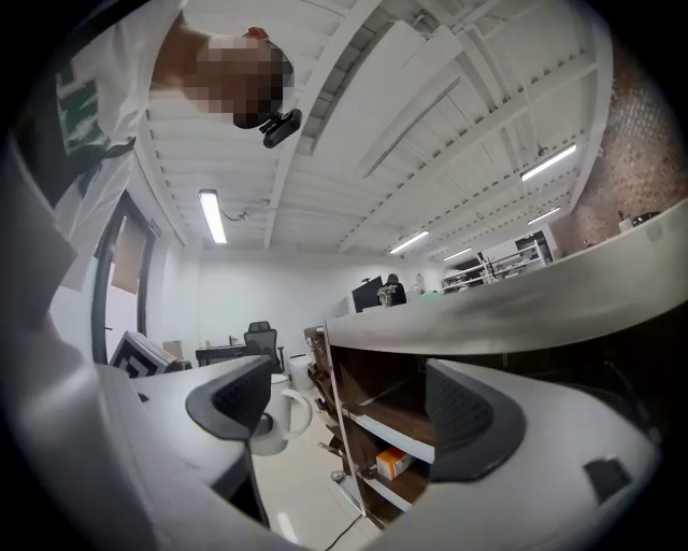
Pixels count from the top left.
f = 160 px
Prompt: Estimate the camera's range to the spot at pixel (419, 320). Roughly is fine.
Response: 0.2 meters from the camera.

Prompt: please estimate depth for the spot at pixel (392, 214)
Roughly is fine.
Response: 3.2 meters, roughly.

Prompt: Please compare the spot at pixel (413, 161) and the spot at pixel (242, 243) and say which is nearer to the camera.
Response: That would be the spot at pixel (413, 161).

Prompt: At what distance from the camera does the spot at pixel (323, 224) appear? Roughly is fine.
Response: The spot at pixel (323, 224) sits about 3.2 meters away.

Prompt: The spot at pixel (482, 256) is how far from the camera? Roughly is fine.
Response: The camera is 4.3 meters from the spot at pixel (482, 256).

